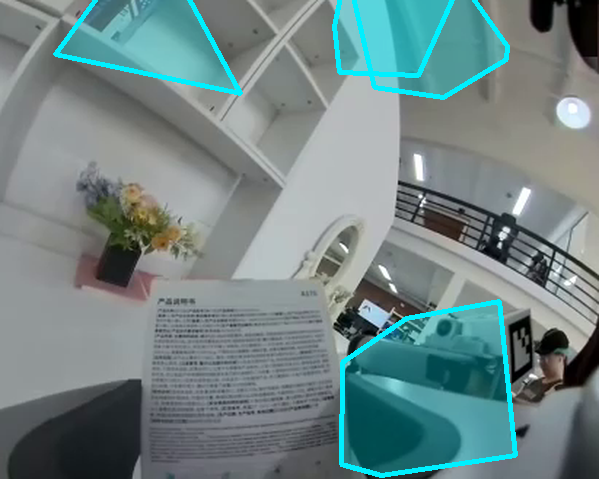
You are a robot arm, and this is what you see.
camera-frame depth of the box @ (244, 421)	0.07 m
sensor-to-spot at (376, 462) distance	0.06 m
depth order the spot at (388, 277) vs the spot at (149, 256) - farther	the spot at (388, 277)
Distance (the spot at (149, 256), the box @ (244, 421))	0.77 m
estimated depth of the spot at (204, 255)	0.79 m
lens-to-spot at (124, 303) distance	0.43 m
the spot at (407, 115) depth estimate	4.57 m
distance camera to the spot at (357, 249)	1.81 m
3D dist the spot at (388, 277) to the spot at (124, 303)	5.36 m
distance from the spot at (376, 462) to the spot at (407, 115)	5.81 m
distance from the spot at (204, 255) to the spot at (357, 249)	1.31 m
